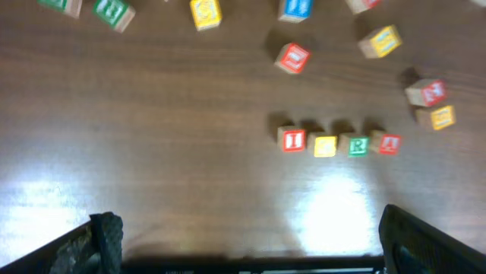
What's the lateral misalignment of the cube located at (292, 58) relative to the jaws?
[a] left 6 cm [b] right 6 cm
[b] right 6 cm

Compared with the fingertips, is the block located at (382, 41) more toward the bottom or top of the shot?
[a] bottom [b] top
[b] top

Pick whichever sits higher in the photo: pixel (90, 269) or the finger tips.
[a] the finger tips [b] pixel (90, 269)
[a] the finger tips

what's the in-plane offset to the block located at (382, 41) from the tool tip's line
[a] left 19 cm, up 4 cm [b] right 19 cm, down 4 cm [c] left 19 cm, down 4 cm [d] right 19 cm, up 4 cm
[d] right 19 cm, up 4 cm

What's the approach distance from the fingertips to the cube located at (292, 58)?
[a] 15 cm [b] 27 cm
[b] 27 cm

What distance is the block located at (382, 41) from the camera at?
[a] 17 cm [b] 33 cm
[b] 33 cm

